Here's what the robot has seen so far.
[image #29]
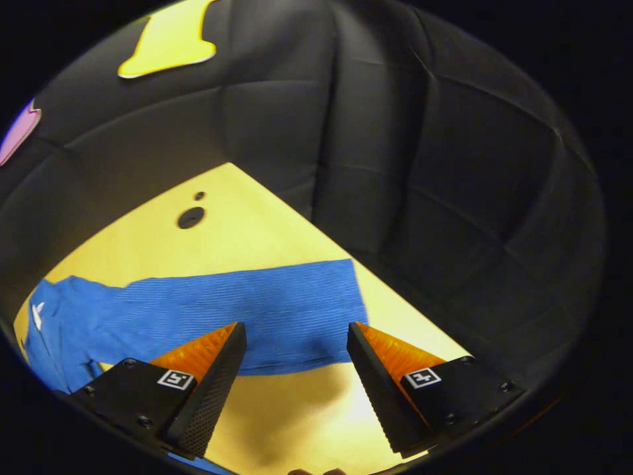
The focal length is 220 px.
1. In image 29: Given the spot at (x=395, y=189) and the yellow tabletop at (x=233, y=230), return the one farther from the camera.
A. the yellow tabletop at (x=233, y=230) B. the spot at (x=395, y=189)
B. the spot at (x=395, y=189)
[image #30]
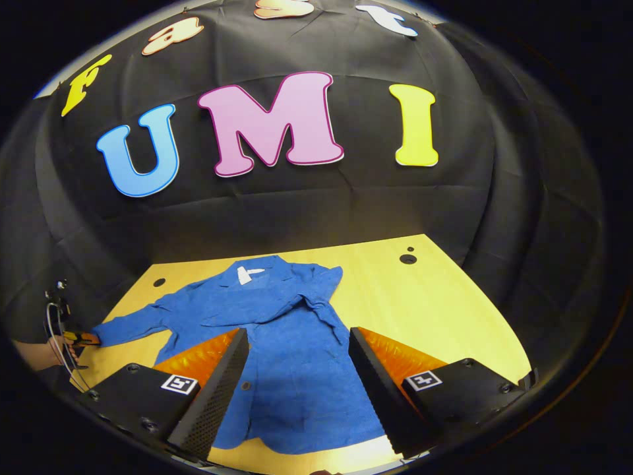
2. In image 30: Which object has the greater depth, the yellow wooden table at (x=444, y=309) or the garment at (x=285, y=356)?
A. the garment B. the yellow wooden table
B. the yellow wooden table
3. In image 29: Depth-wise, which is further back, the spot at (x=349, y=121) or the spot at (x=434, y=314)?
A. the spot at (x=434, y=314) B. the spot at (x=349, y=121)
A. the spot at (x=434, y=314)
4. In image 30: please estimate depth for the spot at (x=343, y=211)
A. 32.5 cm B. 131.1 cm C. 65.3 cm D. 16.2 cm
C. 65.3 cm
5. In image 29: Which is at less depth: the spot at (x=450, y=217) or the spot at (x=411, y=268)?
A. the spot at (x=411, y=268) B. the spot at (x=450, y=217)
B. the spot at (x=450, y=217)
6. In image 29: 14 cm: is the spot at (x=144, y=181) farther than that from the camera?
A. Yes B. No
A. Yes
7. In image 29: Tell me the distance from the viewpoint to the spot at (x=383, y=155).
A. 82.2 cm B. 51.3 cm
B. 51.3 cm
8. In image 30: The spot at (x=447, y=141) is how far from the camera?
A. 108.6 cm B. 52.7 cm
B. 52.7 cm
